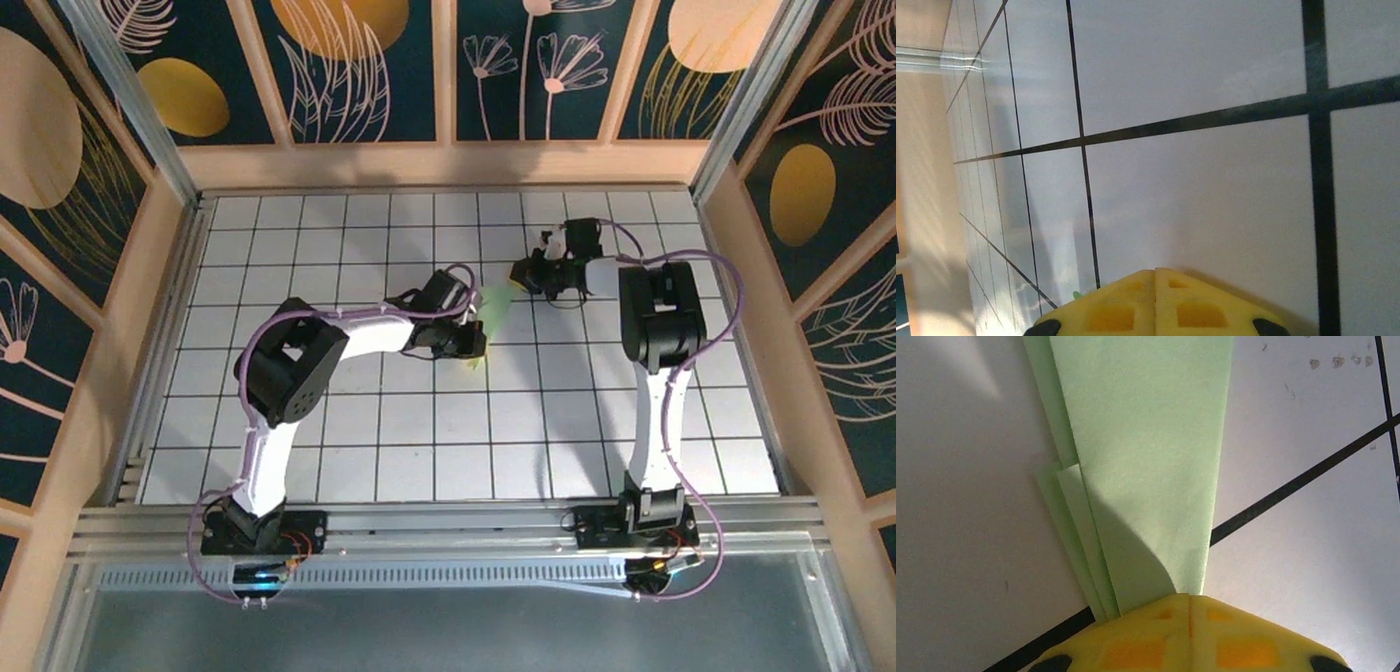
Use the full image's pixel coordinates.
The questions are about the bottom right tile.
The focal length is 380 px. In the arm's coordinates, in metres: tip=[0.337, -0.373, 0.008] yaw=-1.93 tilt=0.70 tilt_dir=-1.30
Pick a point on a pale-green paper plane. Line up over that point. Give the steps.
Pale-green paper plane: at (1142, 388)
Where the gripper would land: (1180, 612)
Error right in the picture ≈ -0.010 m
Error up in the picture ≈ 0.054 m
Picture right, in the arm's axes = (cos(yaw), sin(yaw)) = (cos(-1.93), sin(-1.93)) = (-0.352, -0.936)
Picture up, in the arm's axes = (-sin(yaw), cos(yaw)) = (0.936, -0.352)
Move = error right × picture right + error up × picture up = -0.010 × (-0.352, -0.936) + 0.054 × (0.936, -0.352) = (0.054, -0.010) m
Target = tip + move = (0.337, -0.373) + (0.054, -0.010) = (0.391, -0.383) m
Distance to move = √(0.054² + (-0.010)²) = 0.055 m
Lined up already (within 0.02 m)? 0.055 ≥ 0.02, so no
